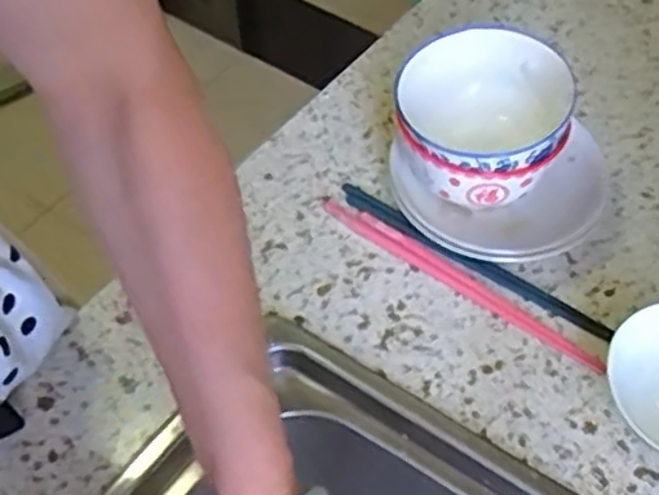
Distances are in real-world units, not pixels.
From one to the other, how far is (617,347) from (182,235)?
315mm

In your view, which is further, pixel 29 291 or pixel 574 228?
pixel 574 228

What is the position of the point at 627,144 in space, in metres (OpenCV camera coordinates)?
(0.254, -0.088, 0.670)

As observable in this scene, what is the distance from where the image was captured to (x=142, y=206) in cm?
37.7

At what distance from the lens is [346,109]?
27.50 inches

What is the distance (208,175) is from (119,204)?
1.79 inches

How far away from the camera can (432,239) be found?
1.972 feet

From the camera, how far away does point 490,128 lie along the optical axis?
0.588 metres

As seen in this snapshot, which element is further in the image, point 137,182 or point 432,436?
point 432,436

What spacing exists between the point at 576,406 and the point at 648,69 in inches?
14.42

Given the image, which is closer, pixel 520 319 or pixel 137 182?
pixel 137 182

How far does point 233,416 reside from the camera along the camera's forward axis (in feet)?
1.200

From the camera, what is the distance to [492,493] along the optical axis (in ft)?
1.629

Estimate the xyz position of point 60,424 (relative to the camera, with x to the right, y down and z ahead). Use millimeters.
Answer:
(-167, 111, 526)

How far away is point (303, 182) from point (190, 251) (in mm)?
283

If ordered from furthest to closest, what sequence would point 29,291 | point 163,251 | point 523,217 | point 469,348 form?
point 523,217
point 469,348
point 29,291
point 163,251

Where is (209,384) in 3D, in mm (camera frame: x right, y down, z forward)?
(-53, 61, 369)

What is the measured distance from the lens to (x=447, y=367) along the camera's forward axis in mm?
545

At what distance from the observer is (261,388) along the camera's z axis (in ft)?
1.225

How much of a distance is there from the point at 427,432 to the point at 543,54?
0.292 metres

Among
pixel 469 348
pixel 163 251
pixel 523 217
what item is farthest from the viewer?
pixel 523 217

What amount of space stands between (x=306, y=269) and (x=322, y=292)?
2.2 centimetres

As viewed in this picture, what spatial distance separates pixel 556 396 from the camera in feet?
1.741
